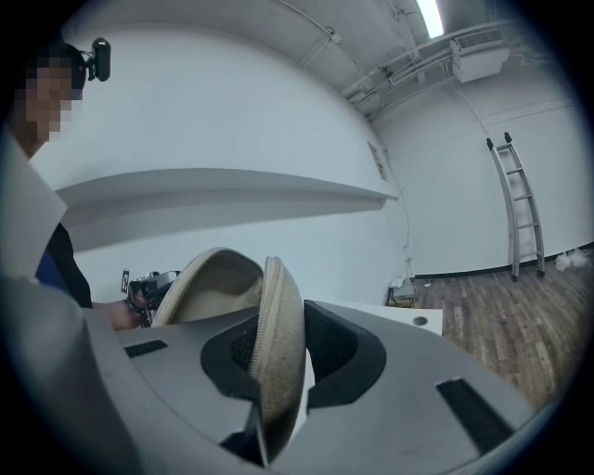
The distance between the lens and the surface at (251, 122) is 48 cm.
The surface at (381, 160) and the surface at (251, 122) are 232 cm apart.
From the lens, the surface at (342, 286) is about 95 cm away.
